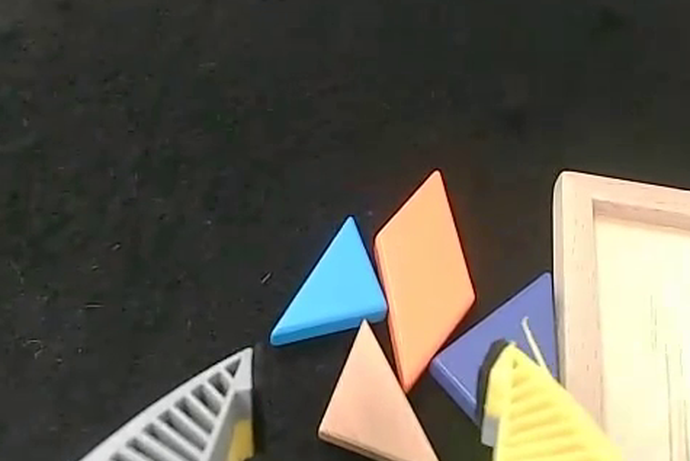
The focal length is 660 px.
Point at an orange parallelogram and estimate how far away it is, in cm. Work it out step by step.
Location: (426, 277)
Opposite edges: (383, 288), (467, 272)
Apparent span = √((467 - 383)² + (288 - 272)²) = 86 px
True span ≈ 2.5 cm
Distance from the camera = focal length · true span / apparent span = 660 · 2.5 / 86 = 19.2 cm
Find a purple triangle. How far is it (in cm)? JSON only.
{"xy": [509, 317], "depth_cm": 18.6}
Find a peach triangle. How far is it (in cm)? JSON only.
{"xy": [376, 413], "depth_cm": 17.2}
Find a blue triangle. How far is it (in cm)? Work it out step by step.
Location: (334, 295)
Opposite edges: (306, 277), (376, 322)
Apparent span = √((376 - 306)² + (322 - 277)²) = 83 px
True span ≈ 2.3 cm
Distance from the camera = focal length · true span / apparent span = 660 · 2.3 / 83 = 18.3 cm
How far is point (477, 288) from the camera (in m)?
0.20
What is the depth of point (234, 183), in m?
0.22
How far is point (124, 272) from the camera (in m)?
0.20
